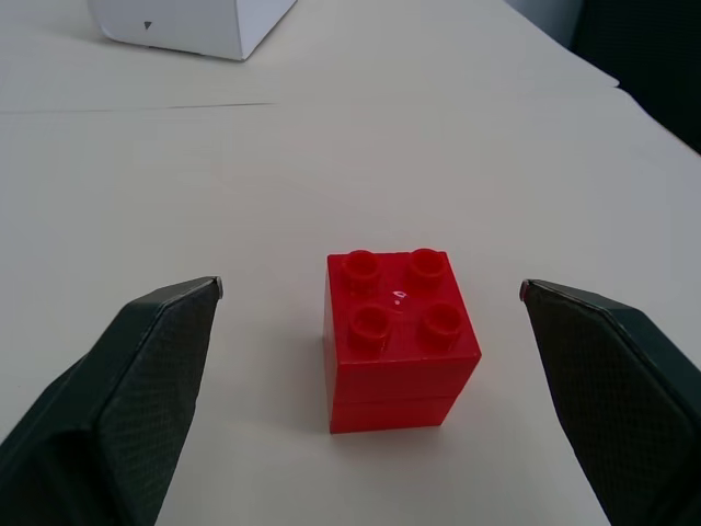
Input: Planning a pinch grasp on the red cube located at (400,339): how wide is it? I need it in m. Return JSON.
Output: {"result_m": 0.034}
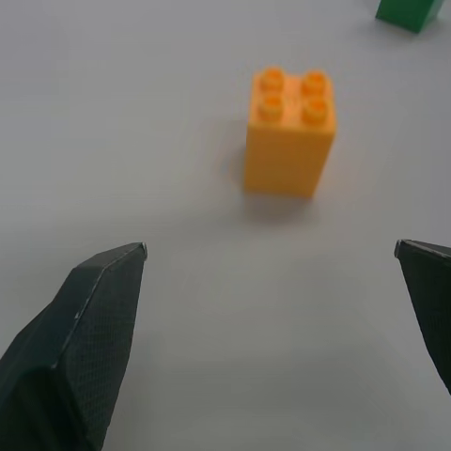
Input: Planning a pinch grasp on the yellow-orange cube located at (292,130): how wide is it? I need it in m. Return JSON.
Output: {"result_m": 0.031}
